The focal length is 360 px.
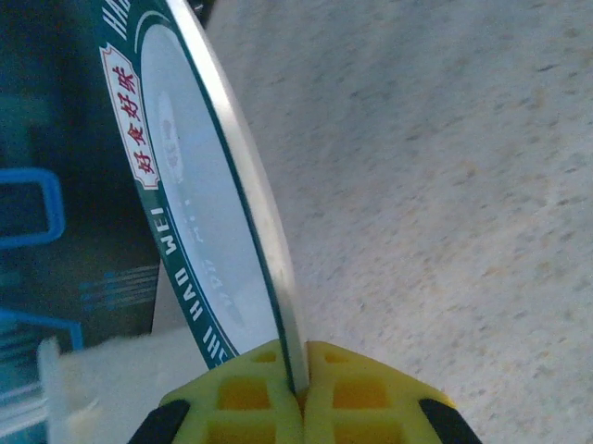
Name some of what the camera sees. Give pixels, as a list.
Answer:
- plate (195, 203)

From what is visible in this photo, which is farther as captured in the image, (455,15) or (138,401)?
(138,401)

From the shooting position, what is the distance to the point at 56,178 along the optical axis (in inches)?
17.55

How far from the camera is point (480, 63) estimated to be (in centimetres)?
15.3

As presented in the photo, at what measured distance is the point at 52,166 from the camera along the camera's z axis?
0.432 metres

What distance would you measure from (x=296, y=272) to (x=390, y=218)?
110 millimetres

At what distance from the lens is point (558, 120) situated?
0.439 feet

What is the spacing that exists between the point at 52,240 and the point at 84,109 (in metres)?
0.219

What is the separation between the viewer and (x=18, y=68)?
347mm

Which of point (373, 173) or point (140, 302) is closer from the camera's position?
point (373, 173)

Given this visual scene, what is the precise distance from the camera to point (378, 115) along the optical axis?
0.202 m

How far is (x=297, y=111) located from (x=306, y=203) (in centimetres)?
6.6

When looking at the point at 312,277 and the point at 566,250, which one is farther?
the point at 312,277

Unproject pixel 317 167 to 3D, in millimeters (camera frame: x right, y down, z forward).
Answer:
(14, -40, 253)

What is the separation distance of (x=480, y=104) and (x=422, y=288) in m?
0.096

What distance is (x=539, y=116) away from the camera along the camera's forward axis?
13.9 centimetres

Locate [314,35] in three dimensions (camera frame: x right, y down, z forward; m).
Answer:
(0.011, -0.124, 0.234)

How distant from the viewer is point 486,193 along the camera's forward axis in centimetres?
16.0
